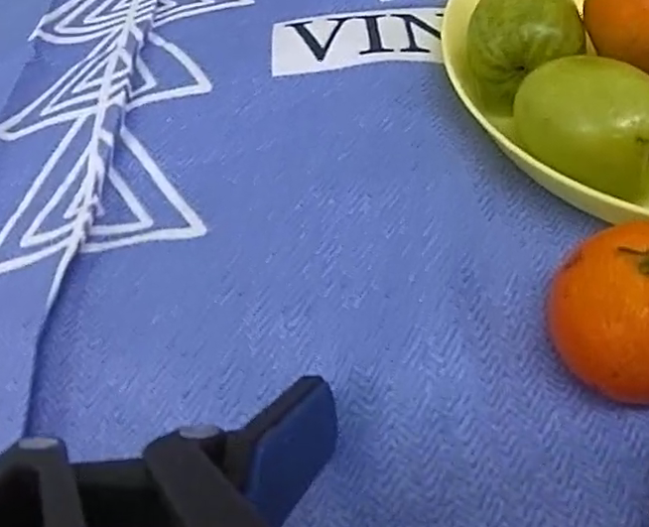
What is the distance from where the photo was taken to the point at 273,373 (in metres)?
0.172

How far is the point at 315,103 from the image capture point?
23.2 cm

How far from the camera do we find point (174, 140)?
0.234 meters

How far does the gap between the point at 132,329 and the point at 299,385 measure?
2.74 inches

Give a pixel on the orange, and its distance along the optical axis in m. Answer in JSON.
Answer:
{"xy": [642, 326], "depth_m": 0.136}

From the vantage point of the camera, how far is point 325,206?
0.669 ft

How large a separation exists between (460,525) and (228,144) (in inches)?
5.38

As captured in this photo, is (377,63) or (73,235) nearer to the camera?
(73,235)

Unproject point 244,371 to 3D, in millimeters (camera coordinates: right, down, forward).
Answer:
(-19, 25, 174)

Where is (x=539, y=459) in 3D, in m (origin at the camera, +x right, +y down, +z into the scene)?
(0.043, 0.041, 0.146)

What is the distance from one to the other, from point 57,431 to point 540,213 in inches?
5.35

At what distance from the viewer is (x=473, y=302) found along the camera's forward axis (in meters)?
0.175

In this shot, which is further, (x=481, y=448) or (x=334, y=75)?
(x=334, y=75)

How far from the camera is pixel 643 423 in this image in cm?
14.6

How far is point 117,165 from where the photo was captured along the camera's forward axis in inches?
9.13

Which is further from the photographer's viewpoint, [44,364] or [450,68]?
[450,68]

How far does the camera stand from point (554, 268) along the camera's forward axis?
177 millimetres

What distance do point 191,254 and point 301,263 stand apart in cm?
3.3
